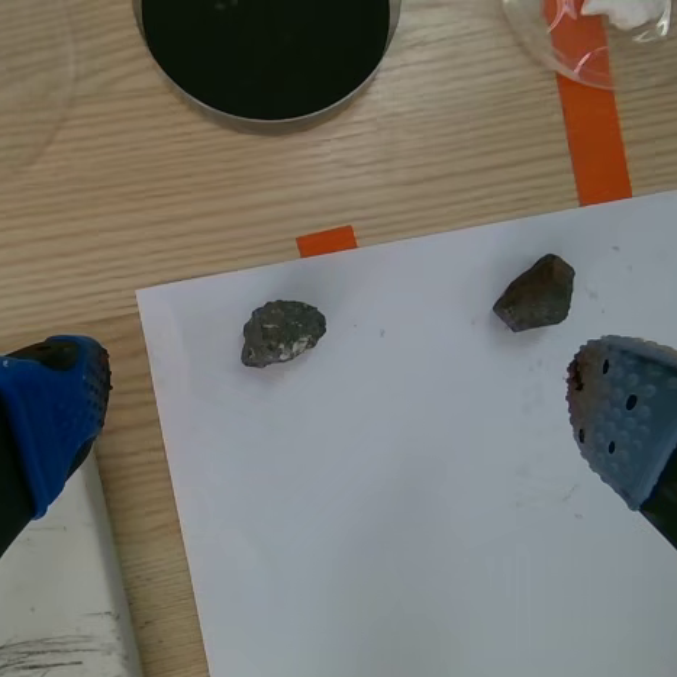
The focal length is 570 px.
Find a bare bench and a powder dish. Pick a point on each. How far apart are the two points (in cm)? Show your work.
Bare bench: at (112, 218), depth ~ 19.3 cm
Powder dish: at (266, 50), depth ~ 19.3 cm
Offset across the image ~ 7.8 cm
Depth offset = 19.3 - 19.3 = 0.0 cm
Straight-line distance = sqrt(offset across the image**2 + depth offset**2) = sqrt(7.8**2 + 0.0**2) = 7.8 cm
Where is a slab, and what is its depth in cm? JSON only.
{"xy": [68, 638], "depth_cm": 18.1}
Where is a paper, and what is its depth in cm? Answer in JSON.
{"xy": [400, 551], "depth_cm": 19.9}
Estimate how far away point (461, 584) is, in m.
0.200
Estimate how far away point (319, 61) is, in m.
0.193
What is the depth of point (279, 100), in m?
0.191
